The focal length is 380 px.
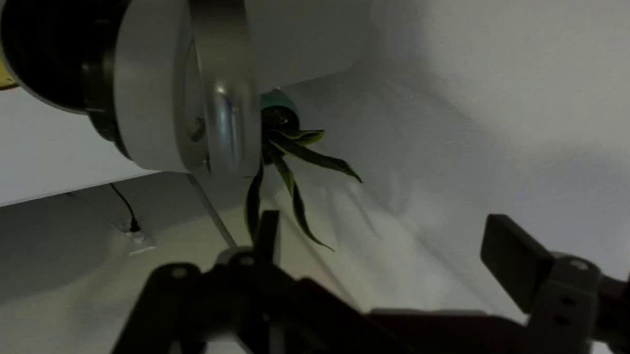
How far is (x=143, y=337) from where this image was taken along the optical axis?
0.273 ft

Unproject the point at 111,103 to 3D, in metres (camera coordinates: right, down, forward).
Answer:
(-0.096, -0.035, 0.182)

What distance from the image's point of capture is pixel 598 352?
2.002ft

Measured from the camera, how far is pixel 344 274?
1037mm

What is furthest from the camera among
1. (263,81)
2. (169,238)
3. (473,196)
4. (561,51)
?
(169,238)

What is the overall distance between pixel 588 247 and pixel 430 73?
37.1 cm

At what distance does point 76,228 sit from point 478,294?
103.6 cm

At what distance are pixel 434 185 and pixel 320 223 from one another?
15.91 inches

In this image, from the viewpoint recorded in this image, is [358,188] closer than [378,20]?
No

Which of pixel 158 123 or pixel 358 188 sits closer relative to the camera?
pixel 158 123

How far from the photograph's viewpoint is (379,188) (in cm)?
85.2

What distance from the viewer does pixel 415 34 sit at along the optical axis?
688 millimetres

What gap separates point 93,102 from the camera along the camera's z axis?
0.187 metres

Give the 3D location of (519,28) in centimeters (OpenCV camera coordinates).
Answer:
(29.6, -21.5, 55.7)

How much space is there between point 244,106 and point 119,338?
11.3 centimetres

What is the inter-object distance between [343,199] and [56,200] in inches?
33.10

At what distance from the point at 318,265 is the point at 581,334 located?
3.211 feet

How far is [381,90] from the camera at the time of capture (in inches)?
30.66

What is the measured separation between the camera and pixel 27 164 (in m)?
0.568

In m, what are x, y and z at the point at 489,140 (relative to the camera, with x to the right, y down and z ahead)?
(0.288, -0.060, 0.634)

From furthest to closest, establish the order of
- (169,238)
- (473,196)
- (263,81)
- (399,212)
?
(169,238)
(399,212)
(473,196)
(263,81)

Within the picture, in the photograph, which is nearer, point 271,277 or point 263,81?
point 271,277

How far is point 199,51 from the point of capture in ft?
0.547
